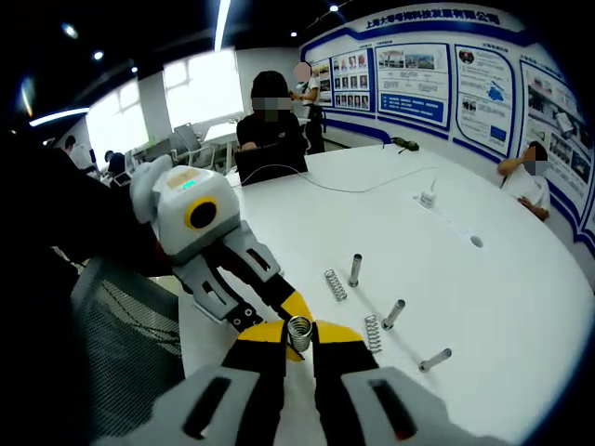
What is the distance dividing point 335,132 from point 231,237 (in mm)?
4074

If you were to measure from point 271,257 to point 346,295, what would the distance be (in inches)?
5.69

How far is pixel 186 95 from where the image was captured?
2965mm

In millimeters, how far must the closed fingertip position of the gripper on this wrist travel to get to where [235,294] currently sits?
66

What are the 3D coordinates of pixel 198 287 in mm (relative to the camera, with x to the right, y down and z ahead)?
(-83, 47, 139)

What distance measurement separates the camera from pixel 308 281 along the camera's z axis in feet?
0.969

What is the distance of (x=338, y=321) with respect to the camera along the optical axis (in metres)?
0.236

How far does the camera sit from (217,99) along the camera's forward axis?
3.352m

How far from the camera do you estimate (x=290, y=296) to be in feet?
0.512

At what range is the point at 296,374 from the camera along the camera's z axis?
0.599 feet

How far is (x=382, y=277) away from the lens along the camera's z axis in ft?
0.935

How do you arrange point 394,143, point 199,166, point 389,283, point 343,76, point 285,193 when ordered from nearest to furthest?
1. point 389,283
2. point 285,193
3. point 394,143
4. point 199,166
5. point 343,76

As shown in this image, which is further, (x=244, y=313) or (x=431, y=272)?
(x=431, y=272)

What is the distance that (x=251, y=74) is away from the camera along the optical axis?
331.1 centimetres

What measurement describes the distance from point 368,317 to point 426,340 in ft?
0.303

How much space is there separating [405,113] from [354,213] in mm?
2426

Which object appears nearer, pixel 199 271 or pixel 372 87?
pixel 199 271

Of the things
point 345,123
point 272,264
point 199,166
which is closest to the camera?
point 272,264

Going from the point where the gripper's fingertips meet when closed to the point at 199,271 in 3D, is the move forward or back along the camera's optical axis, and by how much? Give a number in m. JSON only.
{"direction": "forward", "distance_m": 0.021}

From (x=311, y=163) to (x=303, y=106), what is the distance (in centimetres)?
201.3

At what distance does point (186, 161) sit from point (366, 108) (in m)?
3.344

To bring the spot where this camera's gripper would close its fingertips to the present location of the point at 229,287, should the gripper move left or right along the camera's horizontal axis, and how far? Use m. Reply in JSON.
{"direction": "left", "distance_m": 0.066}

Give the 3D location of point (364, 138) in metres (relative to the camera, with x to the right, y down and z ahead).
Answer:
(1.079, -1.527, 2.915)

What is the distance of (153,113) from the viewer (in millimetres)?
2818

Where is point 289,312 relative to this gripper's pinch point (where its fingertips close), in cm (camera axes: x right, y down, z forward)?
(-1.3, 0.5, 2.2)

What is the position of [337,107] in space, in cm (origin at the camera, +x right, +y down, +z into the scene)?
(71.2, -234.1, 316.9)
